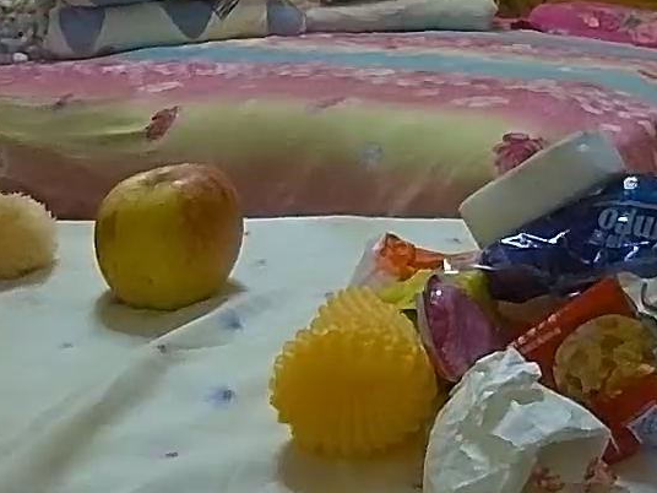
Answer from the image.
If paint floods the photo upward from the bottom, does the red snack packet at 592,348 stay clear of it longer than the blue wrapper at 626,226? no
After a 180-degree roll of the camera about its lens axis, is the blue wrapper at 626,226 pictured to the left or right of the white wrapper at 510,453? left
If you cropped inward from the left edge of this photo, which would be cut off first, the white wrapper at 510,453 or the apple? the apple
If you rotated this photo by 180 degrees, would the apple be the higher of the two, compared with the white wrapper at 510,453? no
To drag the apple toward the middle of the image, which side of it do you hold, right or left? right
If the image were cropped to keep only x < width / 2, would the blue wrapper at 626,226 be cut out? yes
